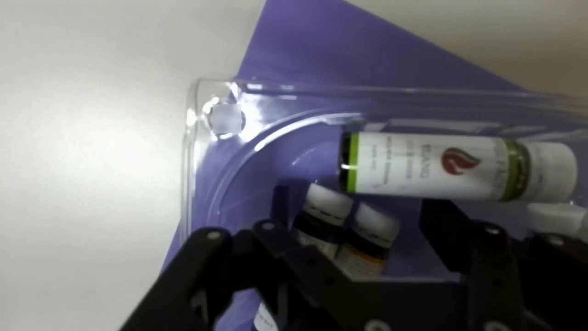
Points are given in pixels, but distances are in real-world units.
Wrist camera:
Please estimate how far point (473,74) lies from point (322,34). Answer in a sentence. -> Measured in 3D, the distance from point (473,74) to point (322,34) is 8.2 cm.
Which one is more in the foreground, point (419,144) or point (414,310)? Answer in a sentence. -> Looking at point (419,144) and point (414,310), the camera sits closer to point (414,310).
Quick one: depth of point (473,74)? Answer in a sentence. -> The estimated depth of point (473,74) from the camera is 17.6 cm.
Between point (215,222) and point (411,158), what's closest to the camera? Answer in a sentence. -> Of point (215,222) and point (411,158), the lower depth value goes to point (411,158).
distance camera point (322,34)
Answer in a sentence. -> By my estimate, point (322,34) is 16.6 cm from the camera.
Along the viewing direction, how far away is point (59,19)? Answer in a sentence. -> In this image, the depth of point (59,19) is roughly 15.5 cm.
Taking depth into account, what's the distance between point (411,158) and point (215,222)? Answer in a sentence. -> A straight line from point (411,158) to point (215,222) would be 10.1 cm long.
